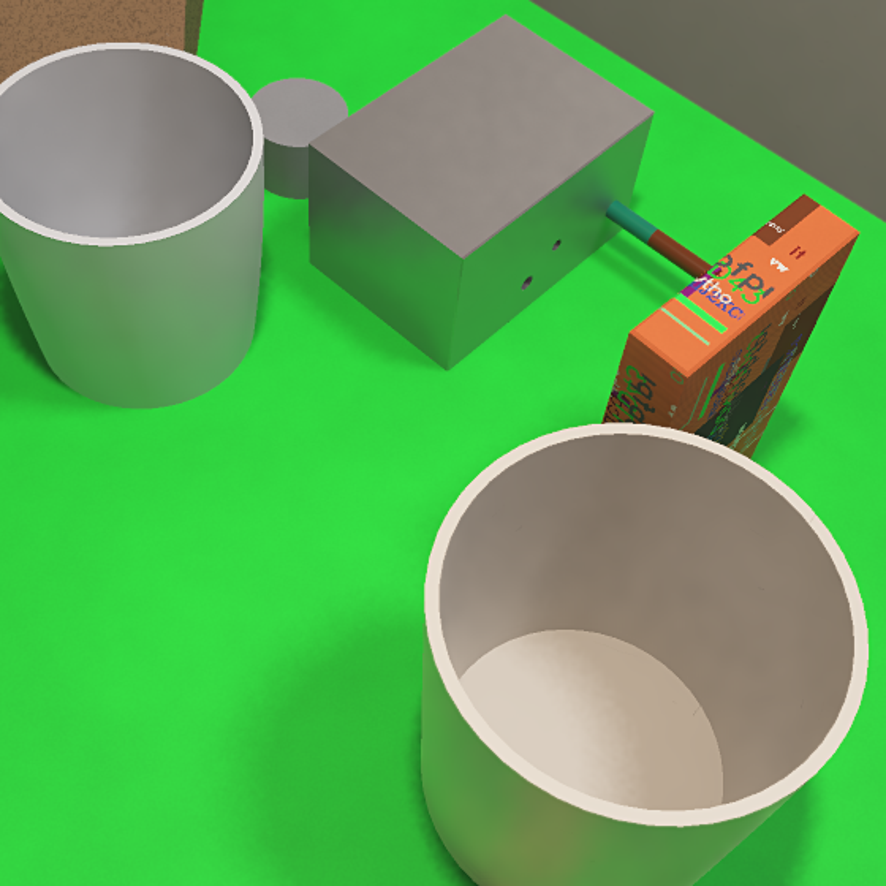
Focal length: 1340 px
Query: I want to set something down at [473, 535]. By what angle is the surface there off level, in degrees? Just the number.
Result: 87
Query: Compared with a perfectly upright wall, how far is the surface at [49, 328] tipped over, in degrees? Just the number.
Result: 5
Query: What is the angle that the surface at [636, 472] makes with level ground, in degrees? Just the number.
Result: 87
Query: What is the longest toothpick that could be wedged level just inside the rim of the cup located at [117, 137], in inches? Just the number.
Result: 2.8
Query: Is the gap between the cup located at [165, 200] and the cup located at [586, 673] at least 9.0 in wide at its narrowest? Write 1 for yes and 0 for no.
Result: 0
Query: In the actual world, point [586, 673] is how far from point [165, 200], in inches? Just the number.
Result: 7.8
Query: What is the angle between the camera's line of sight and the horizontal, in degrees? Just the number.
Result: 56
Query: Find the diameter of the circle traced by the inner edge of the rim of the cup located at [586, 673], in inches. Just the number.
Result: 3.4
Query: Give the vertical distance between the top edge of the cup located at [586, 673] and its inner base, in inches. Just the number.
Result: 3.5
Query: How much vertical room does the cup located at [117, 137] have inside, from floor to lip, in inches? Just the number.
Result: 2.9
